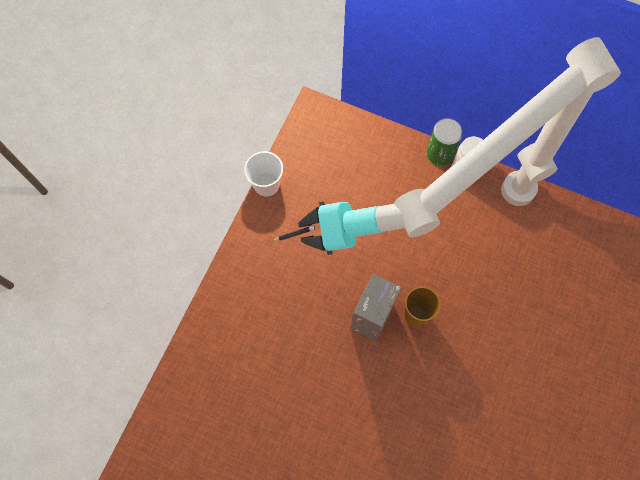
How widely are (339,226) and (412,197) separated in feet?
0.489

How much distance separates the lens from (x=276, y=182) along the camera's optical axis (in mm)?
1568

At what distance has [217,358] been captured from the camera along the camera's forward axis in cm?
152.4

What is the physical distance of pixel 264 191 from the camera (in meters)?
1.602

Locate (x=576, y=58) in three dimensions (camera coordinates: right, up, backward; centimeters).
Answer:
(41.5, 29.4, -112.1)

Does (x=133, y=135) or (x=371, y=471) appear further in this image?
(x=133, y=135)

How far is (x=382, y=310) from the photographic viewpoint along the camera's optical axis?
139.5 cm

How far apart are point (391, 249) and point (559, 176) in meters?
0.858

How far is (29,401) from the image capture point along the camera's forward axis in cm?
240.0

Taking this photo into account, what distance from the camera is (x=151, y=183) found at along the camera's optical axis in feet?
8.744

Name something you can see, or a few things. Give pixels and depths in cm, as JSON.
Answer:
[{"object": "box", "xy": [374, 307], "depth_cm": 139.7}]

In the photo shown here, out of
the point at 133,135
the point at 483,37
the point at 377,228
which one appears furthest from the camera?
the point at 133,135

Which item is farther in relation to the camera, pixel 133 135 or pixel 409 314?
pixel 133 135

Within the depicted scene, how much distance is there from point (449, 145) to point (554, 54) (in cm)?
39.2

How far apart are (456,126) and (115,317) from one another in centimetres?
149.6

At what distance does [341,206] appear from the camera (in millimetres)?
1285

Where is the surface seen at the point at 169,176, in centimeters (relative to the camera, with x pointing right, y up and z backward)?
(-58.1, 24.5, -267.4)

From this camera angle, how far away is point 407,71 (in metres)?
2.023
